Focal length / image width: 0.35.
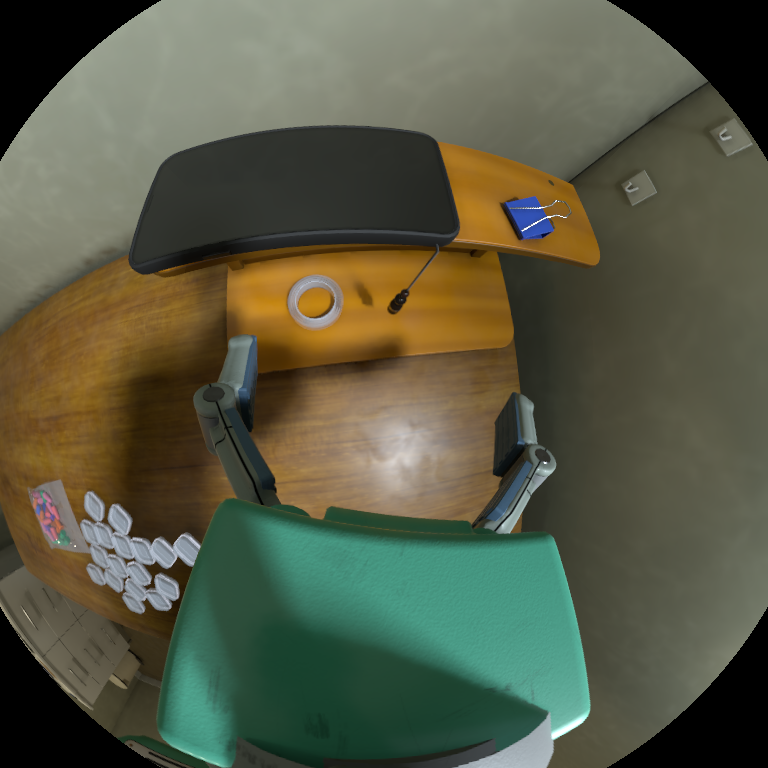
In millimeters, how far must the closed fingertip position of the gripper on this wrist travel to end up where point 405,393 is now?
139

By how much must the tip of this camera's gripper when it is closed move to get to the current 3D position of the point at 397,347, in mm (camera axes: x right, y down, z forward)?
(12, -34, 127)

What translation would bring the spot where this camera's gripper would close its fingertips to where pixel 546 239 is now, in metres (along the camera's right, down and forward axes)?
(0.102, -0.091, 0.004)

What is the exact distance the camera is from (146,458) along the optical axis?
20.9 cm

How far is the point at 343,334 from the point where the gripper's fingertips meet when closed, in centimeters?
13.3

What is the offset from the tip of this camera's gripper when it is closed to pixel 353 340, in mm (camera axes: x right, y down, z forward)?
(-30, -40, 120)

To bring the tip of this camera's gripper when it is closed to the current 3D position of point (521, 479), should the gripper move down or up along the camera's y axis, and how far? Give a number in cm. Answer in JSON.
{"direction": "down", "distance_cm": 3.3}

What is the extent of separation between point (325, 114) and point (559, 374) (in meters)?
0.39

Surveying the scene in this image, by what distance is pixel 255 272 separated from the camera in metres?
0.23

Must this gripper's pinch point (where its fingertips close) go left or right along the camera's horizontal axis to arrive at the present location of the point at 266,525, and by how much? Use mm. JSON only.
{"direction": "left", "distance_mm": 20}

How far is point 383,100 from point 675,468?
0.41m

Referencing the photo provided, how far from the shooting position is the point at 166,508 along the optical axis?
0.21 meters

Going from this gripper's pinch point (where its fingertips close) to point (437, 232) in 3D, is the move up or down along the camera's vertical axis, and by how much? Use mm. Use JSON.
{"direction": "up", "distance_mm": 67}

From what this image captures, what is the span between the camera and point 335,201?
0.318 feet

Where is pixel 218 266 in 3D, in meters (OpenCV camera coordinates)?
(-0.178, -0.126, 0.230)

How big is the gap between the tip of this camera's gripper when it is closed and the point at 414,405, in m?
0.14

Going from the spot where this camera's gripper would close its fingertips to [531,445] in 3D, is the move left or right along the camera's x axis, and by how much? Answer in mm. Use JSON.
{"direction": "right", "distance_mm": 57}

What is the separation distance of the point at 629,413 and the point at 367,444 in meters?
0.29

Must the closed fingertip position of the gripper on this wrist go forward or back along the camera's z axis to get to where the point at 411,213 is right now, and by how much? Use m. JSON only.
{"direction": "back", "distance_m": 0.024}

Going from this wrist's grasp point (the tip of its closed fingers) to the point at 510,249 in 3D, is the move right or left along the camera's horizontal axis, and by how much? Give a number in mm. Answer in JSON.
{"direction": "right", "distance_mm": 71}
